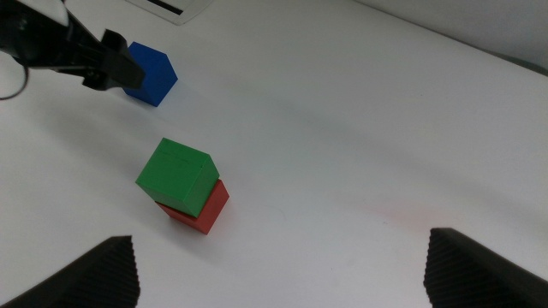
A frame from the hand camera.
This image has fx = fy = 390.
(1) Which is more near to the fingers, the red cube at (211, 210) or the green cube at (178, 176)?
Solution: The green cube
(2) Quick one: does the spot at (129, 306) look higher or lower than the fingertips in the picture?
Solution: Lower
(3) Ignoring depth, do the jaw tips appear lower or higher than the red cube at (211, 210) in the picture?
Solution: Lower
